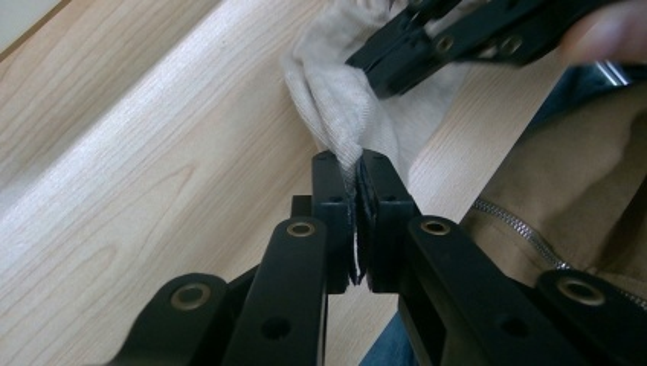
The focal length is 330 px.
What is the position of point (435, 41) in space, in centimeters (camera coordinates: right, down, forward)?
(4.3, -5.4, 12.6)

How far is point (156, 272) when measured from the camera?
14.8 cm

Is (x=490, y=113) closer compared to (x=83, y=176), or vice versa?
(x=83, y=176)

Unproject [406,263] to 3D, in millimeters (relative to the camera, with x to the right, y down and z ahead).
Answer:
(20, 19, 79)

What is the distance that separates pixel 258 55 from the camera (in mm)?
164

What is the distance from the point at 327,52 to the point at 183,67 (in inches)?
2.70

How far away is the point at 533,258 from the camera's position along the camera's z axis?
0.22 metres

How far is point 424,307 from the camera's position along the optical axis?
2.77 inches

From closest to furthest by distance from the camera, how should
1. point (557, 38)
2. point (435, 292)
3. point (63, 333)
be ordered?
point (435, 292), point (557, 38), point (63, 333)

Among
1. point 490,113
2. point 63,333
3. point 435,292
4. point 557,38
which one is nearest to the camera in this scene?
point 435,292

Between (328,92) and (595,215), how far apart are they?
0.699 feet

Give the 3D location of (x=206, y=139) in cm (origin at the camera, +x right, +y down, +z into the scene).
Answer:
(-5.5, -2.1, 15.6)

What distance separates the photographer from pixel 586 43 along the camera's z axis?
0.10 m

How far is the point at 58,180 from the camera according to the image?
0.14 metres

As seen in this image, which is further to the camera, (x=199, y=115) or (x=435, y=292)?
(x=199, y=115)

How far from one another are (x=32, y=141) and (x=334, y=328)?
16.0cm

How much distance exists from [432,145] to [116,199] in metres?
0.16

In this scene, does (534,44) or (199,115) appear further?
(199,115)

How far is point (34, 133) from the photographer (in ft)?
0.46

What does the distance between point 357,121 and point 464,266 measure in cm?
6.2

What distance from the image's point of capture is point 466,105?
0.618 ft

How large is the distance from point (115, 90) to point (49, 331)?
0.349 feet

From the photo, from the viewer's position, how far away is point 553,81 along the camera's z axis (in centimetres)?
20.3
